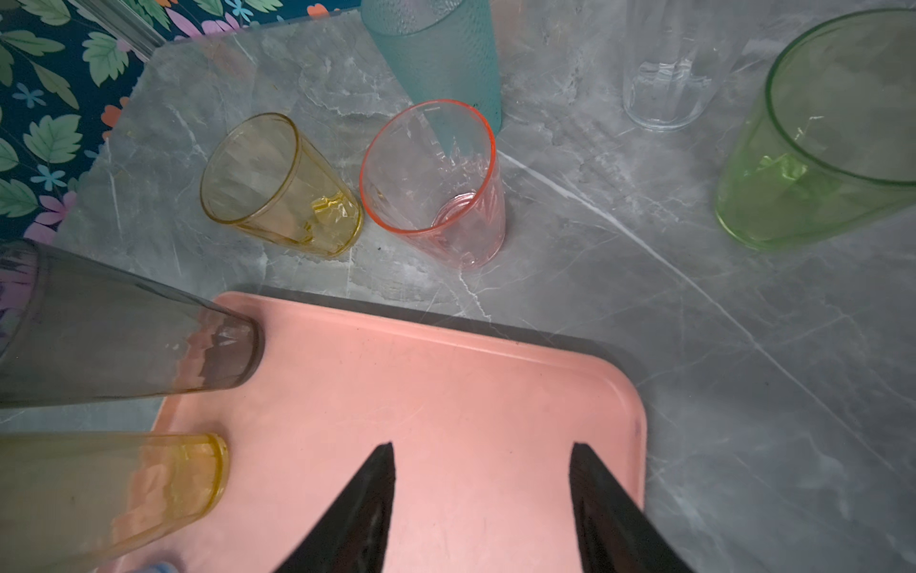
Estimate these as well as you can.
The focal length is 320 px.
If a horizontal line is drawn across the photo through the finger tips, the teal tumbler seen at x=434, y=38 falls above it.
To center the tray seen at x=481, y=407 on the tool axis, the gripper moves 0.5 cm to the right and 8.7 cm down.
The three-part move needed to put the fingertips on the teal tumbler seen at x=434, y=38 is 2.2 cm to the left, 11.8 cm up and 16.2 cm forward.
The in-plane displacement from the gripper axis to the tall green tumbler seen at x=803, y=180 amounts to 14.2 cm to the right and 6.0 cm up.
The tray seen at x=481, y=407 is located 13.1 cm from the end effector's fingertips.
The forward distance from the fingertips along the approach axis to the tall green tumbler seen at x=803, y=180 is 7.8 cm.
